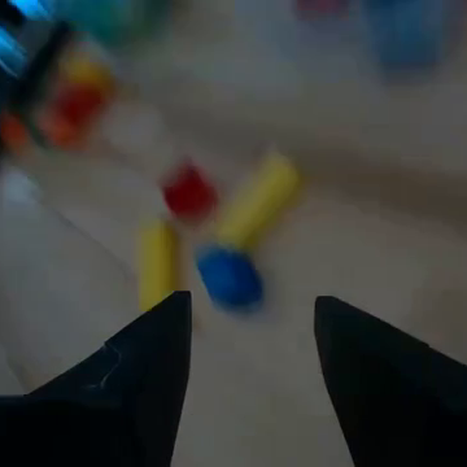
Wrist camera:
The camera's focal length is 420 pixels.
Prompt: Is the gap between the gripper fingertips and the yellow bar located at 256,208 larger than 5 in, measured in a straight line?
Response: Yep

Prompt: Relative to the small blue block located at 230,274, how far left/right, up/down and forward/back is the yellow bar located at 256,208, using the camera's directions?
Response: Right 0.7 in; up 1.5 in; forward 1.2 in

